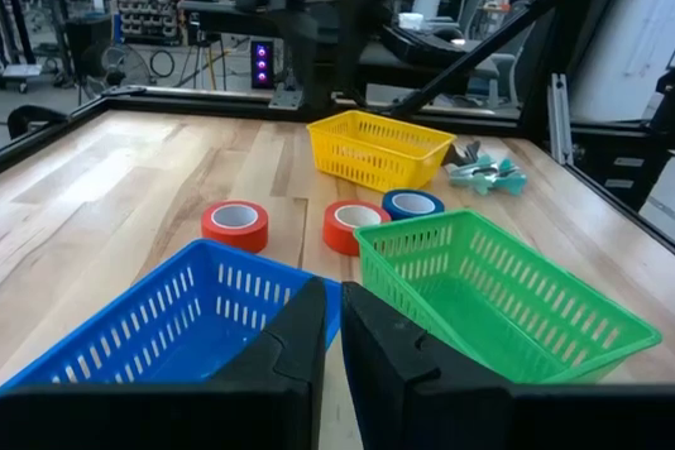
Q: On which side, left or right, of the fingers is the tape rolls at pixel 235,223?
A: left
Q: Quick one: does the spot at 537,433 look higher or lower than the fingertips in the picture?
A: lower
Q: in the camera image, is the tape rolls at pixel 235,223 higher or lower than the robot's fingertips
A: higher
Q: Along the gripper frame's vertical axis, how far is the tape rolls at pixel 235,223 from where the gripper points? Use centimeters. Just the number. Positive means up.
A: -7.3
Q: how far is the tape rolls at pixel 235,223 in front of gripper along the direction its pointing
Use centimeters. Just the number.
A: 26.9
